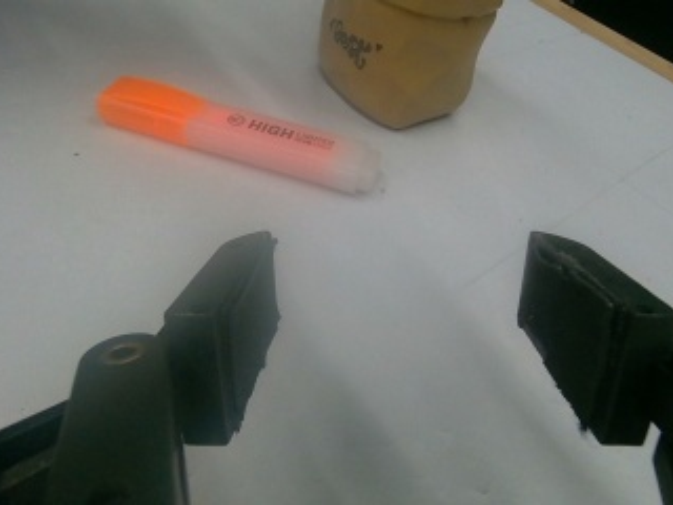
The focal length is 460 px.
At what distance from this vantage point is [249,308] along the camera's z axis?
83 millimetres

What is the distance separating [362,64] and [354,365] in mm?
142

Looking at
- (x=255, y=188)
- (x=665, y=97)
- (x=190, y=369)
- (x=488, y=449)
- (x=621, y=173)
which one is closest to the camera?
(x=190, y=369)

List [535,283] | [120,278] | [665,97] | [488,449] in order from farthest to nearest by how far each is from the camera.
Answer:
[665,97], [120,278], [488,449], [535,283]

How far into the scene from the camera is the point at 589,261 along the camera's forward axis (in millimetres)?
83

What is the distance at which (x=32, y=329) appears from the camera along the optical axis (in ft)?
0.459

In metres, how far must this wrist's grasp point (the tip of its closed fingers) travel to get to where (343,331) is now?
0.048

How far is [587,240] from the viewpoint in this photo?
199 mm

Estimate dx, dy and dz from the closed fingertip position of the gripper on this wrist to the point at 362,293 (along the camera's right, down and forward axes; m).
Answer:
(-0.006, 0.008, 0.052)

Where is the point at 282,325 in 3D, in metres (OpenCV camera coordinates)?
(-0.017, 0.024, 0.152)

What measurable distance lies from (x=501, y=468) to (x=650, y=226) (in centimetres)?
15.2

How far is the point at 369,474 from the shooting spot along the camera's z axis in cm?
12.5

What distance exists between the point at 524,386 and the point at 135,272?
136 millimetres

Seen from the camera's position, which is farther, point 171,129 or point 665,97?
point 665,97

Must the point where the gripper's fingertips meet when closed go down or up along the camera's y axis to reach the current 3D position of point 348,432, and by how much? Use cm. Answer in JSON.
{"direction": "down", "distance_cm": 4.6}

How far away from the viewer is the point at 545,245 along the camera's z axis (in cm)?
9.1

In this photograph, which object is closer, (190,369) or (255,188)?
(190,369)

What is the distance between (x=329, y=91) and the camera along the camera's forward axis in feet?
0.805

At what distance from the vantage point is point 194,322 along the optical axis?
0.229 feet

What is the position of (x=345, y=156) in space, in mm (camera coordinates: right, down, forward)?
(4, -40, 189)

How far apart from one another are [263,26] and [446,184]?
0.524 ft

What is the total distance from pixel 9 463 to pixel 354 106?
0.209m

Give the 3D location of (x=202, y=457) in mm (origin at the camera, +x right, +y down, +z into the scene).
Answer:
(-35, 54, 123)

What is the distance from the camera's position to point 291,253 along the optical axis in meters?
0.171

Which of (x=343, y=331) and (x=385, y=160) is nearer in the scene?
(x=343, y=331)

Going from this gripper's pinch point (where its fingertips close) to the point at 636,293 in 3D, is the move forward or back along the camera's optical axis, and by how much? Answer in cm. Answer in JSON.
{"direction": "back", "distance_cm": 4.0}

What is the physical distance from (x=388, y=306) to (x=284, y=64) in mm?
163
